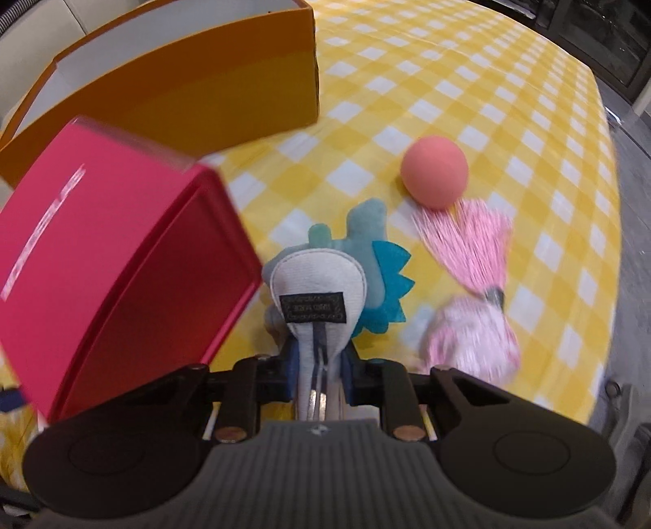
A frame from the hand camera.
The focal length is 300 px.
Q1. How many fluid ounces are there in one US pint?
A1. There are 16 US fluid ounces in one US pint.

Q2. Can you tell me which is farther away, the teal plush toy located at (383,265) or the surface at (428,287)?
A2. the surface at (428,287)

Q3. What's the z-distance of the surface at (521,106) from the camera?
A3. ~0.274 meters

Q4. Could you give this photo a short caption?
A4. Gripper reaching over a checked tablecloth

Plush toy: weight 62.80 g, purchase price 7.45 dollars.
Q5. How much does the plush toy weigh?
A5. The plush toy weighs 62.80 g.

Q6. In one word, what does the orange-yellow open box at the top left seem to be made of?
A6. Cardboard

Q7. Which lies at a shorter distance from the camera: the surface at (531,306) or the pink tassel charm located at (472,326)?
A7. the pink tassel charm located at (472,326)

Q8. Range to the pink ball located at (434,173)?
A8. ~0.190 meters

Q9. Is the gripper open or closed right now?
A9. The gripper looks nearly closed, with its fingers close together around the pale end of an item.

